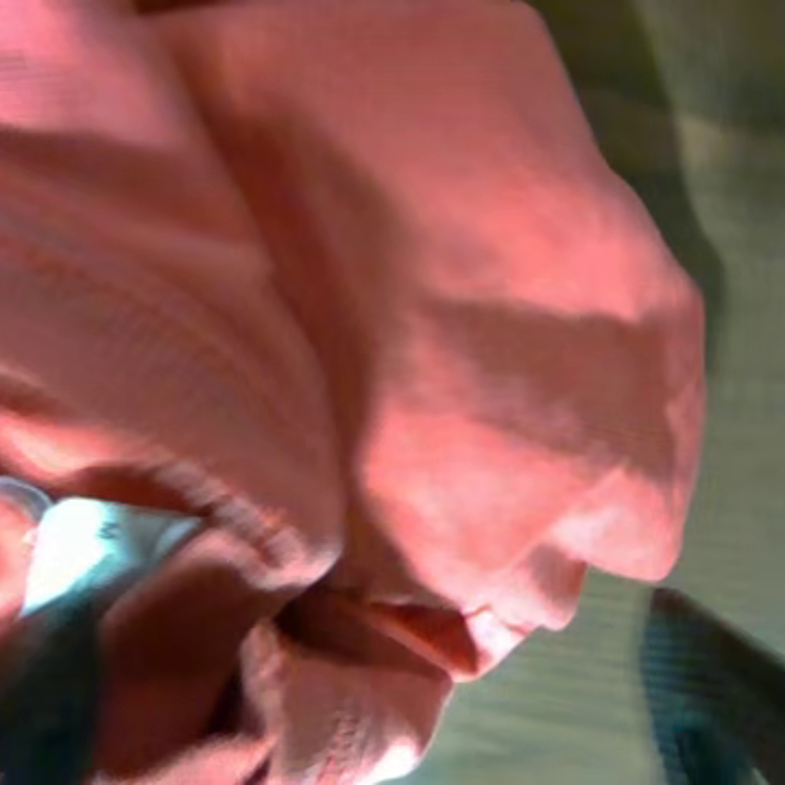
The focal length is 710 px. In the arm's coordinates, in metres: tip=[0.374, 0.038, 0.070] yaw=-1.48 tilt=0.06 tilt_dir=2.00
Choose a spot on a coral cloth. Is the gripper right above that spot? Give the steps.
Coral cloth: at (168, 199)
Where the gripper would land: (384, 388)
Error right in the picture ≈ -0.033 m
Error up in the picture ≈ 0.051 m
Picture right, in the arm's axes = (cos(yaw), sin(yaw)) = (cos(-1.48), sin(-1.48)) = (0.091, -0.996)
Picture up, in the arm's axes = (-sin(yaw), cos(yaw)) = (0.996, 0.091)
Move = error right * picture right + error up * picture up = -0.033 * (0.091, -0.996) + 0.051 * (0.996, 0.091) = (0.048, 0.038) m
Goal = tip + move = (0.374, 0.038) + (0.048, 0.038) = (0.422, 0.076) m
Distance to move = sqrt(0.048^2 + 0.038^2) = 0.061 m
Lined up (within 0.02 m)? 0.061 >= 0.02, so no
